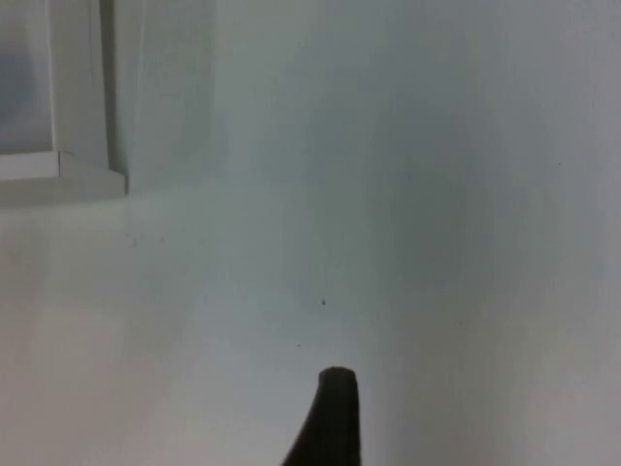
Q: What's the camera depth reading for the point at (432,426)?
A: Approximately 31.6 cm
Q: what depth is the point at (477,440) at
A: Approximately 31.3 cm
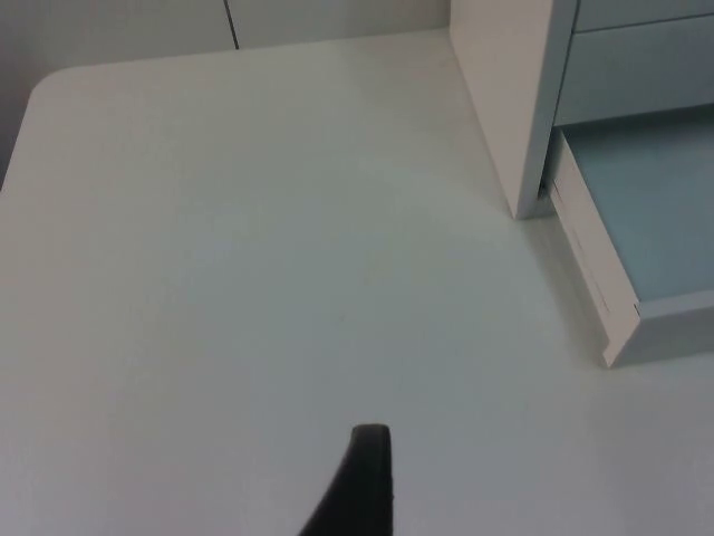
Q: What's the camera depth reading for the point at (174,314)?
A: Approximately 52.7 cm
Q: what depth is the point at (40,153) at
A: Approximately 64.2 cm
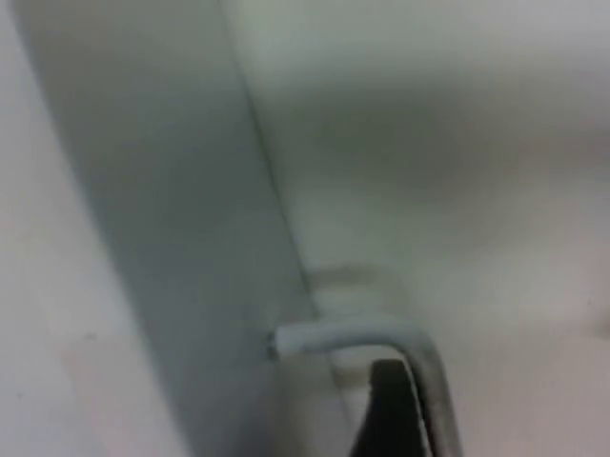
Q: What's the camera depth reading for the point at (594,210)?
A: Approximately 13.0 cm
Q: what depth is the point at (305,179) at
A: Approximately 14.4 cm
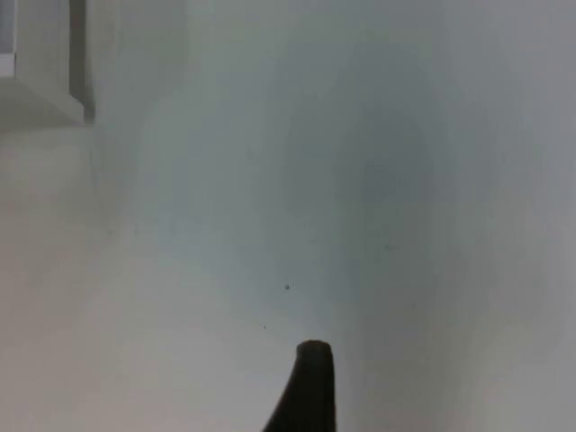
Q: What's the camera depth reading for the point at (437,207)?
A: Approximately 32.6 cm
Q: what depth is the point at (391,157) at
A: Approximately 33.2 cm
